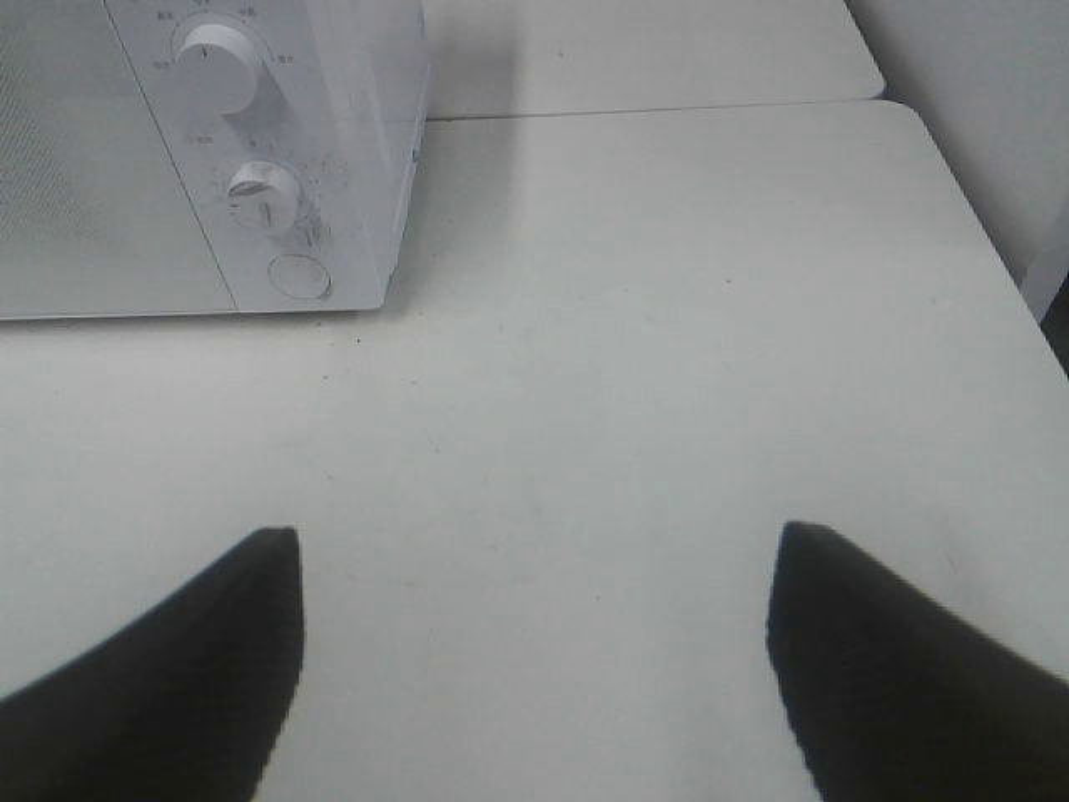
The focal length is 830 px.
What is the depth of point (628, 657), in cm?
38.2
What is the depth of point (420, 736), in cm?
36.5
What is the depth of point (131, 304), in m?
0.527
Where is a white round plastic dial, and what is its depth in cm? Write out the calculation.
Pixel: (264, 191)
Edge pixels: (255, 229), (274, 165)
Apparent span = sqrt((274 - 255)^2 + (229 - 165)^2) = 67 px
True span ≈ 3.6 cm
Depth = focal length * true span / apparent span = 830 * 3.6 / 67 = 44.6 cm
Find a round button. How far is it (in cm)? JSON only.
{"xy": [221, 65], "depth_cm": 38.8}
